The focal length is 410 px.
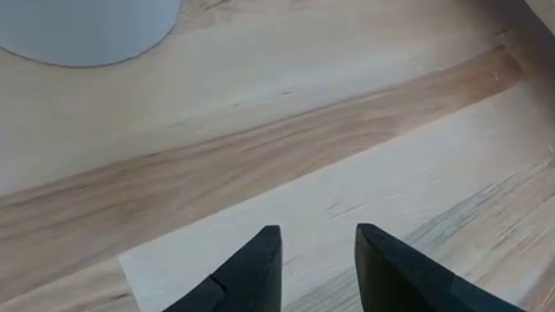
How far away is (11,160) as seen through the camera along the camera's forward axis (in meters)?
0.143

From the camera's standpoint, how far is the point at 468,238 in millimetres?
184

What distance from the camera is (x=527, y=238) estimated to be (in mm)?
194

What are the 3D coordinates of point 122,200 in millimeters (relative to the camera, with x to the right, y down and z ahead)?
(-56, 16, 147)

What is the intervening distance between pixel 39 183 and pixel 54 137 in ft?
0.060

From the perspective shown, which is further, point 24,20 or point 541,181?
point 541,181

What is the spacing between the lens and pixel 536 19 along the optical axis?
0.286 metres

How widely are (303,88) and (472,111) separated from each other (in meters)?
0.099

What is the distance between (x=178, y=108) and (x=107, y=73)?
0.032 m

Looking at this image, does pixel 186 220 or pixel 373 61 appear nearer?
pixel 186 220

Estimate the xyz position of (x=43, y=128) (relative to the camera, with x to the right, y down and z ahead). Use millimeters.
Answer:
(-87, -10, 151)

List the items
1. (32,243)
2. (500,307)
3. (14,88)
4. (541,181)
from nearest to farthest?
(500,307) < (32,243) < (14,88) < (541,181)

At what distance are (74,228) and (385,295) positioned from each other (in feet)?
0.354

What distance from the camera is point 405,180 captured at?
18.9 centimetres

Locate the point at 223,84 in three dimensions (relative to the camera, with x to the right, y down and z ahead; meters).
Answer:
(-0.024, -0.031, 0.183)

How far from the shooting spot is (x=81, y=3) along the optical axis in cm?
13.7

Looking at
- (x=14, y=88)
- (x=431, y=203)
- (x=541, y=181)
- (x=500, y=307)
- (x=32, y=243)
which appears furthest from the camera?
(x=541, y=181)

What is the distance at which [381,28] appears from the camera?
232 mm

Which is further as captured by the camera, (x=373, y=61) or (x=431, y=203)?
(x=373, y=61)

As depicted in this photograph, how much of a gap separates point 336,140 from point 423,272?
0.116 metres

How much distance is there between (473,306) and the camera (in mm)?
62

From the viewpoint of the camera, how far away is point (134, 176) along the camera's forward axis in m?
0.153

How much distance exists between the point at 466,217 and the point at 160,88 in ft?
0.493
